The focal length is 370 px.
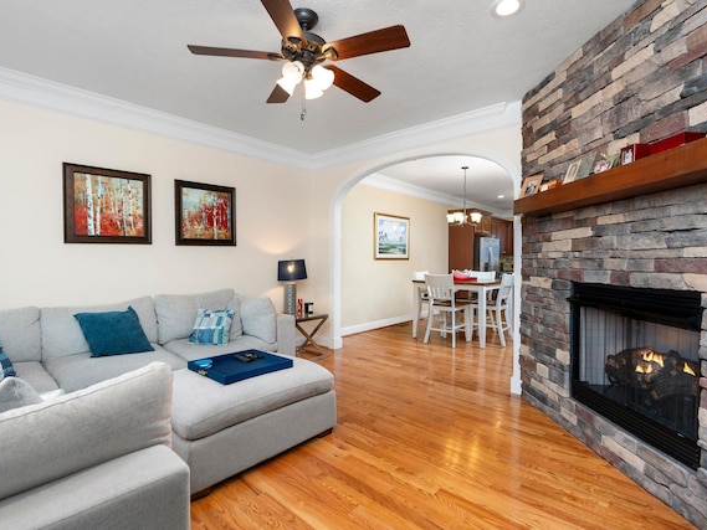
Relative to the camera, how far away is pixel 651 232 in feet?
6.21

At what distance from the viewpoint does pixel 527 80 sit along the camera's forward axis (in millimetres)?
2859

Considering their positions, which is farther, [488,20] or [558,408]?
[558,408]

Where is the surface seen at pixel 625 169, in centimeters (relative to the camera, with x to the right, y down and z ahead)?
(135, -47, 180)

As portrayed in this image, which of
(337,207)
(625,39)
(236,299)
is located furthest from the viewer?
(337,207)

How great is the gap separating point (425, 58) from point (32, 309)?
11.4 ft

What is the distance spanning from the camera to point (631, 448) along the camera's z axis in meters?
2.01

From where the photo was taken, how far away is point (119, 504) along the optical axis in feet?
3.37

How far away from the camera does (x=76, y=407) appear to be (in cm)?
105

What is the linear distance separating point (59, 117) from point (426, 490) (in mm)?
3919

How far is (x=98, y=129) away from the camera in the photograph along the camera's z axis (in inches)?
134

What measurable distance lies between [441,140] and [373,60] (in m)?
1.42

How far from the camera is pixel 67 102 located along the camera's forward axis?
321cm

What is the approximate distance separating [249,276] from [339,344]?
4.92 ft

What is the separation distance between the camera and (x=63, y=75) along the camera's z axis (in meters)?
2.95

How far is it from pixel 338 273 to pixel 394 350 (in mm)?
1251

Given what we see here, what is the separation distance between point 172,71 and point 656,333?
3.65m

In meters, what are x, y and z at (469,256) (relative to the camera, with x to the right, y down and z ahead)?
(2.39, -0.18, 7.62)

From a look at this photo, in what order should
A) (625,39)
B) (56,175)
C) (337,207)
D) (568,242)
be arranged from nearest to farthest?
(625,39)
(568,242)
(56,175)
(337,207)

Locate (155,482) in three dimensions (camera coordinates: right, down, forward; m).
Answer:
(-0.56, 0.62, 1.08)

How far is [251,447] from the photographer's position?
2.16 m

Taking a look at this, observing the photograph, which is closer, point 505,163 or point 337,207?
point 505,163

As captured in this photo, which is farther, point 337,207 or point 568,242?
point 337,207
